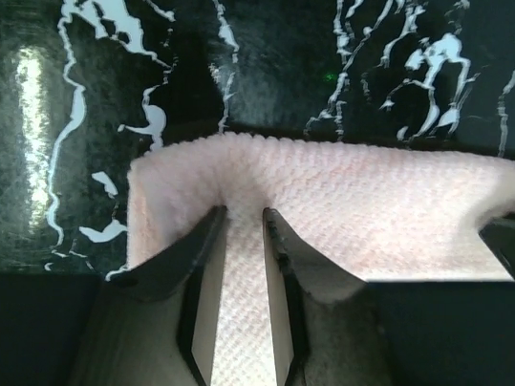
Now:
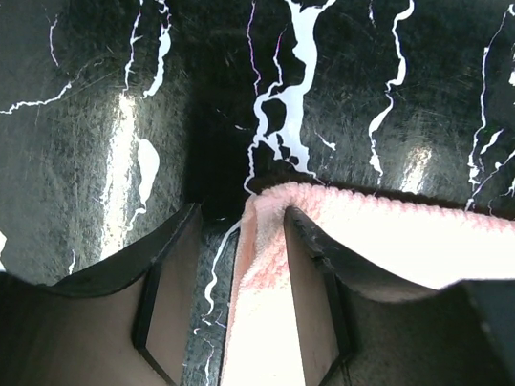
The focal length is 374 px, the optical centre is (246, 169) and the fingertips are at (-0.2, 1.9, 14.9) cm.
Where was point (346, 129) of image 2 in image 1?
out of view
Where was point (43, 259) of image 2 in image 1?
out of view
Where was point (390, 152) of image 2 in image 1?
[241, 19]
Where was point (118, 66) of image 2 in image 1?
out of view
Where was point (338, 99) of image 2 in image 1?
out of view
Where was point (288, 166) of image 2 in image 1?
[117, 46]
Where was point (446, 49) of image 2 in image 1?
out of view
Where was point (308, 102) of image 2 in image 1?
out of view
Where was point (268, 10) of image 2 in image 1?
out of view
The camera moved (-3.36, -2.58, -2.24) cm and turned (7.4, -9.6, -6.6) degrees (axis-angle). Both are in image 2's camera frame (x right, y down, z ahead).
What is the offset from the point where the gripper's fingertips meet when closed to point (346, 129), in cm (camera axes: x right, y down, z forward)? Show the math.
In image 1: out of view, so can't triangulate
Depth by eye: about 14.8 cm
Right of the camera = (x - centre x) * depth / focal length = (346 - 246) * 14.8 / 374 = 4.0 cm
Down from the camera = (y - centre y) * depth / focal length = (129 - 169) * 14.8 / 374 = -1.6 cm
Offset = (right, down, depth) - fingertips = (4.0, -1.6, 14.8) - (-0.2, 1.9, 14.9) = (4.2, -3.5, -0.1) cm
If I closed now, would that point be between the fingertips? no
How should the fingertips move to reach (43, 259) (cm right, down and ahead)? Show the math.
In image 1: out of view, so can't triangulate
Depth by eye: about 15.5 cm
Right of the camera = (x - centre x) * depth / focal length = (43 - 246) * 15.5 / 374 = -8.4 cm
Down from the camera = (y - centre y) * depth / focal length = (259 - 169) * 15.5 / 374 = 3.7 cm
Offset = (right, down, depth) - fingertips = (-8.4, 3.7, 15.5) - (-0.2, 1.9, 14.9) = (-8.2, 1.8, 0.6) cm
If I closed now, would that point be between the fingertips? no
